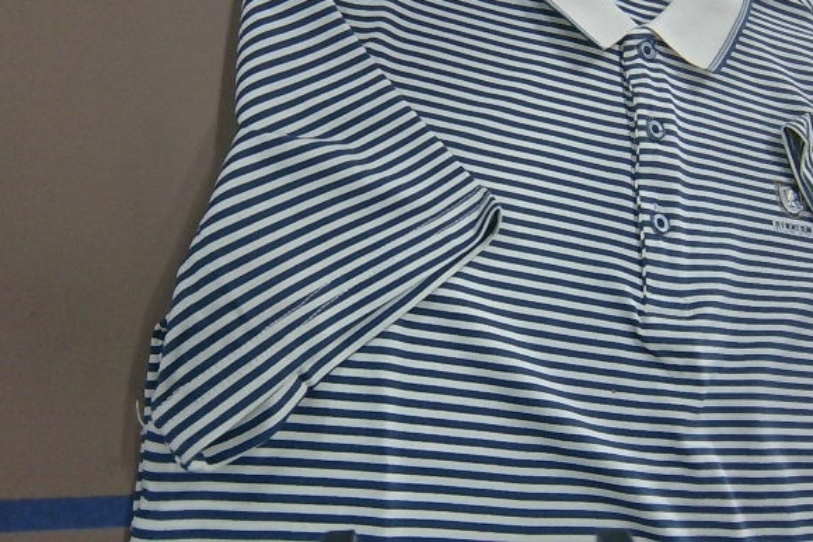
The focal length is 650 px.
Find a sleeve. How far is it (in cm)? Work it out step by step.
Pixel: (344, 213)
Opposite edges: (214, 184), (487, 243)
Size in pixels = sqrt((487 - 214)^2 + (243 - 184)^2) = 279 px
True size ≈ 11.9 cm
Depth = focal length * true size / size in pixels = 650 * 11.9 / 279 = 27.7 cm
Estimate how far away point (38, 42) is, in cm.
26.1
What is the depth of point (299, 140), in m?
0.278
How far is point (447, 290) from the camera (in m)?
0.279
